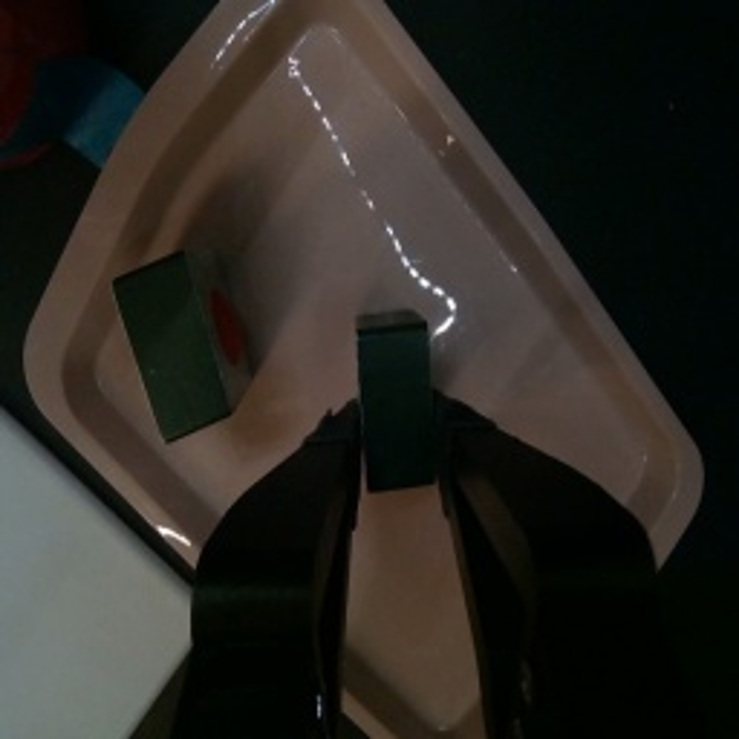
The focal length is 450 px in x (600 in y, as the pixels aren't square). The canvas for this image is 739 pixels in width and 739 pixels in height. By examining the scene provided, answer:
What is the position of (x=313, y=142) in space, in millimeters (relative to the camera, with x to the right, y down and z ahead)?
(-19, -56, 147)

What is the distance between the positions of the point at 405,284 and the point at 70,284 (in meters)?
0.108

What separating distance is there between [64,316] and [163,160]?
0.050m

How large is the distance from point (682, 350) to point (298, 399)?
0.146 m

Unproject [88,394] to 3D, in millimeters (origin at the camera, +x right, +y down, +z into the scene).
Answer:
(-97, 6, 152)

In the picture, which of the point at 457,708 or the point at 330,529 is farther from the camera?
the point at 457,708

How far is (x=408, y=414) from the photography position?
12.4 centimetres

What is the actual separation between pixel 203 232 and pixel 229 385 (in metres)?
0.047

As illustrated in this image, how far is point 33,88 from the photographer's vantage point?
12.0cm

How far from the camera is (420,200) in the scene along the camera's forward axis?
0.153 meters

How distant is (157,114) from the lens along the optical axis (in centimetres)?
13.5

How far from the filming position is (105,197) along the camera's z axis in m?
0.137

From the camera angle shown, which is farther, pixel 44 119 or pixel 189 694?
pixel 44 119

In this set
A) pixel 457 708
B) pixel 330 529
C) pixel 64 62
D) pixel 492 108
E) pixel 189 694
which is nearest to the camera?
pixel 189 694

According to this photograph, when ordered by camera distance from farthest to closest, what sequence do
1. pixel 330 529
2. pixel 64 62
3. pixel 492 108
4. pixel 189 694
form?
1. pixel 492 108
2. pixel 64 62
3. pixel 330 529
4. pixel 189 694

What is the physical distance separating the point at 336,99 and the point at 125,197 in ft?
0.230

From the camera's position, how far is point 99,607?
0.547ft

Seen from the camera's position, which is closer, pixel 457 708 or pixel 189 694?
pixel 189 694

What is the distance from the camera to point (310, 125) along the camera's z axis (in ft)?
0.480

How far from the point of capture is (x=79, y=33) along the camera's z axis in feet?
0.436

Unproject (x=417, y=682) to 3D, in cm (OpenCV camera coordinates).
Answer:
(1.8, 9.4, 18.1)

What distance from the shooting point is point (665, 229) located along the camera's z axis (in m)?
0.163

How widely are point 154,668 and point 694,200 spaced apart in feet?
0.789
